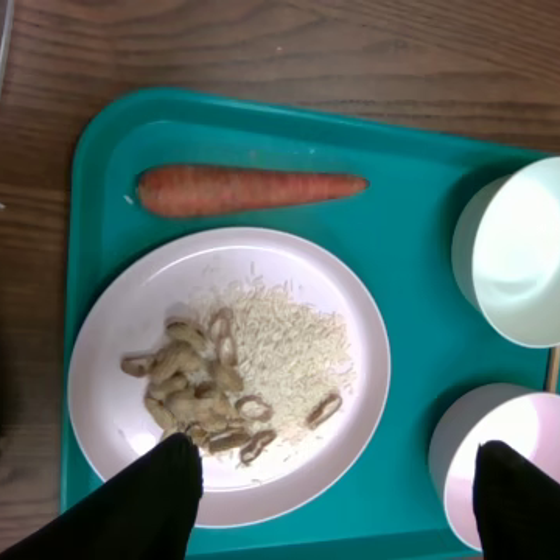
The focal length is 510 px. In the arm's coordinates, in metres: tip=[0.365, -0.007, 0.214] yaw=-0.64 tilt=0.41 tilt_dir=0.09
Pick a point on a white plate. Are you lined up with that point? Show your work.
White plate: at (215, 257)
Spot straight below the gripper: (224, 274)
Gap right in the picture: about -0.005 m
Gap up in the picture: about 0.010 m
Picture right, in the arm's axes = (cos(yaw), sin(yaw)) = (cos(-0.64), sin(-0.64)) = (0.802, -0.597)
Picture up, in the arm's axes = (-sin(yaw), cos(yaw)) = (0.597, 0.802)
Move = gap right * picture right + gap up * picture up = -0.005 * (0.802, -0.597) + 0.010 * (0.597, 0.802) = (0.002, 0.011) m
Goal = tip + move = (0.365, -0.007) + (0.002, 0.011) = (0.367, 0.004) m
Length of the move = sqrt(0.002^2 + 0.011^2) = 0.011 m
Lined up (within 0.02 m)? 0.011 < 0.02, so yes
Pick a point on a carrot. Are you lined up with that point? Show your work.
Carrot: at (184, 192)
Spot straight below the gripper: (224, 274)
Gap right in the picture: about -0.021 m
Gap up in the picture: about 0.047 m
Picture right, in the arm's axes = (cos(yaw), sin(yaw)) = (cos(-0.64), sin(-0.64)) = (0.802, -0.597)
Picture up, in the arm's axes = (-sin(yaw), cos(yaw)) = (0.597, 0.802)
Move = gap right * picture right + gap up * picture up = -0.021 * (0.802, -0.597) + 0.047 * (0.597, 0.802) = (0.011, 0.050) m
Goal = tip + move = (0.365, -0.007) + (0.011, 0.050) = (0.376, 0.043) m
Length of the move = sqrt(0.011^2 + 0.050^2) = 0.051 m
Lined up (within 0.02 m)? 0.051 >= 0.02, so no
